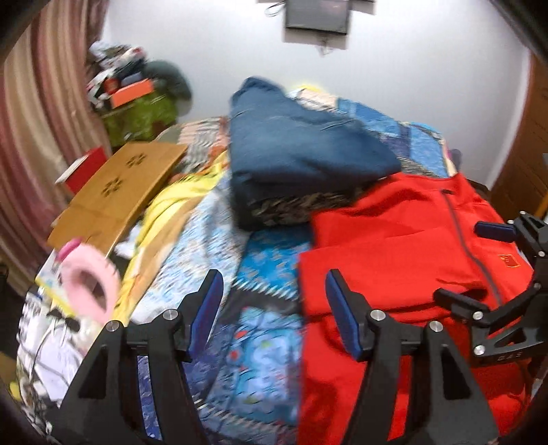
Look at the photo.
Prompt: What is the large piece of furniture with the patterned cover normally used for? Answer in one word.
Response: Sleeping

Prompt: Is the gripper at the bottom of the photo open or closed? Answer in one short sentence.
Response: The gripper is open.

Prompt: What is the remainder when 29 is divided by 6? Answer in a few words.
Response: The remainder is 5

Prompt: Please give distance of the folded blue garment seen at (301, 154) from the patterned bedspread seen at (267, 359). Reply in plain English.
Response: approx 254 millimeters

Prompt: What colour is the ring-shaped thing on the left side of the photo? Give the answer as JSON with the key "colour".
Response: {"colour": "pink"}

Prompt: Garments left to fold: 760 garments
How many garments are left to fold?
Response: 760 garments

